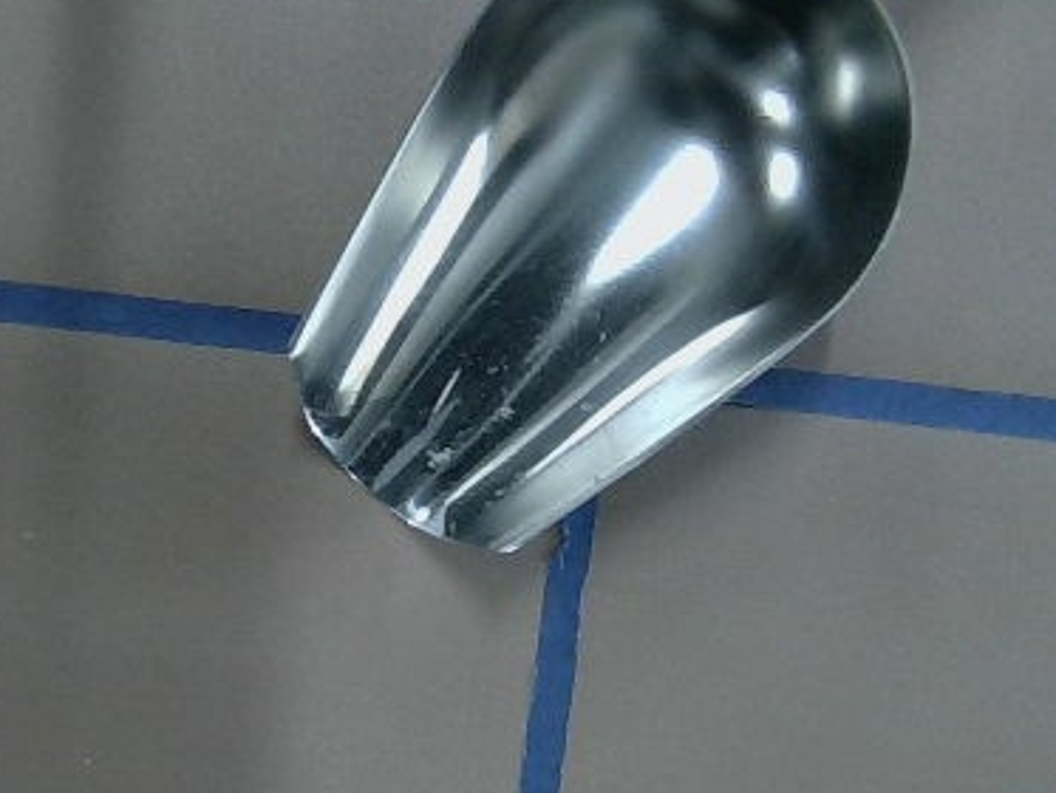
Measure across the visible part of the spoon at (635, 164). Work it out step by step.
Physical size: about 10.0 cm
Edge pixels: (460, 53), (843, 295)
Size in pixels = sqrt((843 - 460)^2 + (295 - 53)^2) = 453 px
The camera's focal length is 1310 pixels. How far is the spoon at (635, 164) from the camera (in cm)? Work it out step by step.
Distance = focal length * physical size / size in pixels = 1310 * 10.0 / 453 = 28.9 cm
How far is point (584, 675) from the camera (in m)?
0.328
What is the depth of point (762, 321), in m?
0.294
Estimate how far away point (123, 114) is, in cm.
32.3
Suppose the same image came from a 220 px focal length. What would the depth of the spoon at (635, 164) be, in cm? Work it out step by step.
Distance = focal length * physical size / size in pixels = 220 * 10.0 / 453 = 4.9 cm
